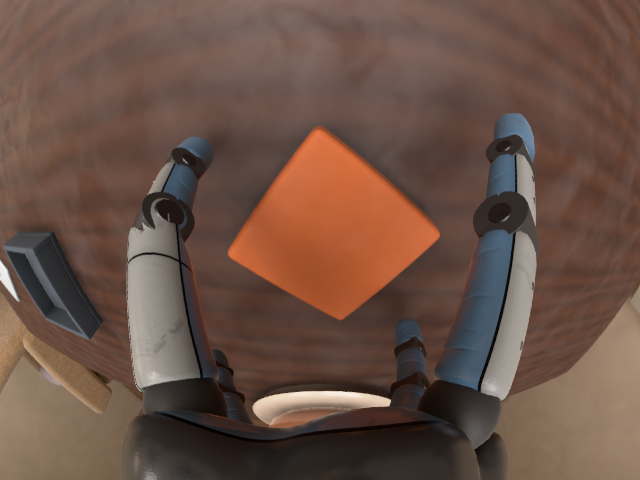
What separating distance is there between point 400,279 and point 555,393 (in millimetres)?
3434

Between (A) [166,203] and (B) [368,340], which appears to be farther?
(B) [368,340]

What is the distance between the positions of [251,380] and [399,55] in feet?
1.092

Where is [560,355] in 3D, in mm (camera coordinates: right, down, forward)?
(443, 213, 272)

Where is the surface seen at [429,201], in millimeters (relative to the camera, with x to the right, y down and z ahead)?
(65, -23, 139)

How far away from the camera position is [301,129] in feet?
0.395

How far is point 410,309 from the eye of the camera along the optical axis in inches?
7.36

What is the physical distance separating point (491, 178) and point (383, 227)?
0.216ft

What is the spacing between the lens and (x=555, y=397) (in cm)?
152.0

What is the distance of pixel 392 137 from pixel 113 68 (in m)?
0.180

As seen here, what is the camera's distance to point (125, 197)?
0.461 ft

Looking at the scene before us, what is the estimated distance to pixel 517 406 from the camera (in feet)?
6.923

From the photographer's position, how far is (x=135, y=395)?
271.3cm

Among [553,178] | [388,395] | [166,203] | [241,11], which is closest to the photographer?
[166,203]

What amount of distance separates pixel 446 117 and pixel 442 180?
37 mm

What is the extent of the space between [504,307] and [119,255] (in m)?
0.248

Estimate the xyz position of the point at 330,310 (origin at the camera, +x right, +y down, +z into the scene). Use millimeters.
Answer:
(7, 46, 160)

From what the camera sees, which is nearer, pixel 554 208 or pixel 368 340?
pixel 554 208

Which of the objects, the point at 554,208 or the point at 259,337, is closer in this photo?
the point at 554,208

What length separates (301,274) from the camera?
0.144 metres

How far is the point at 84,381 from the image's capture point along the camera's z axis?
3.167 ft

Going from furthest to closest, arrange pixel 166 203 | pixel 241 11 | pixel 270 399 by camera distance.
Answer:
pixel 270 399
pixel 241 11
pixel 166 203

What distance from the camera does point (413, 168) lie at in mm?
129
